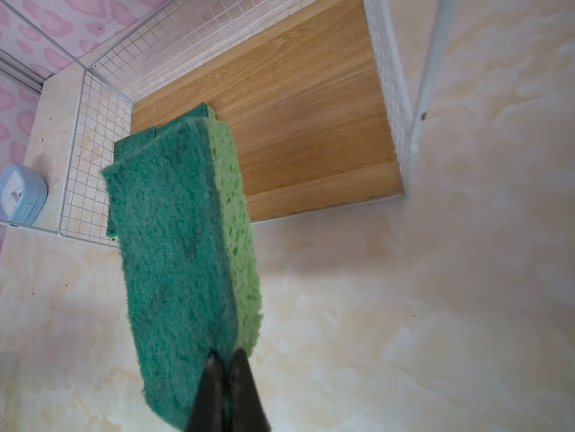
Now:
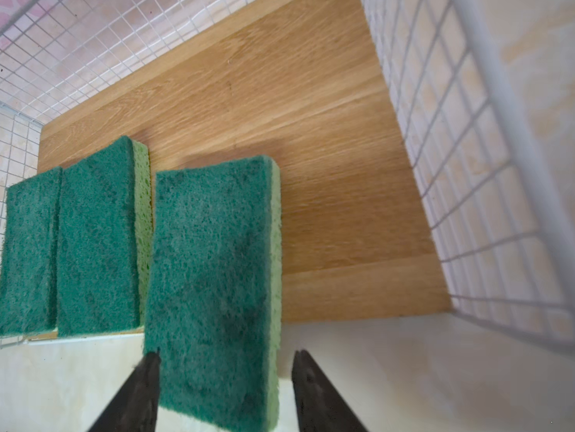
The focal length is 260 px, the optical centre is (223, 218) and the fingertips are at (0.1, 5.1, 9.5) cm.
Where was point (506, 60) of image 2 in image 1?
[452, 49]
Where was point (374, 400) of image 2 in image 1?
[354, 252]
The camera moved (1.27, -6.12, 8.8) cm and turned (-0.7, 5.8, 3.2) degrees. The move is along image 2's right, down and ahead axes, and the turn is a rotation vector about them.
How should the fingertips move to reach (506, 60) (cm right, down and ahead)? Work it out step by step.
In image 1: (452, 49)
Lens distortion: small
With the camera's turn undone = (452, 49) rotated by (0.7, -5.8, -3.2) degrees = (402, 47)
Disparity in x = 402 - 506 = -104 px
Pixels from centre = 402 - 223 = 179 px
Depth = (focal length * move right - pixels from centre * move ahead) / disparity = (260 * 1.27 - 179 * 8.8) / (-104) = (330.2 - 1575.2) / (-104) = -1245 / (-104) = 12.0 cm
Right of the camera: about 13.1 cm
Down from the camera: about -6.8 cm
Offset = (right, down, depth) - fingertips = (13.1, -6.8, 12.0) - (0.1, 5.1, 9.5) = (13.0, -11.9, 2.5) cm
Would the fingertips close on that exact spot? no
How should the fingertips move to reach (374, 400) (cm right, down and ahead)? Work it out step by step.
In image 1: (354, 252)
Lens distortion: small
With the camera's turn undone = (354, 252) rotated by (0.7, -5.8, -3.2) degrees = (324, 241)
Disparity in y = 241 - 400 = -159 px
Pixels from centre = 241 - 218 = 23 px
Depth = (focal length * move down - pixels from centre * move ahead) / disparity = (260 * (-6.12) - 23 * 8.8) / (-159) = (-1591.2 - 202.4) / (-159) = -1793.6 / (-159) = 11.3 cm
Right of the camera: about 6.6 cm
Down from the camera: about 7.4 cm
Offset = (right, down, depth) - fingertips = (6.6, 7.4, 11.3) - (0.1, 5.1, 9.5) = (6.5, 2.3, 1.8) cm
Would the fingertips close on that exact spot? no
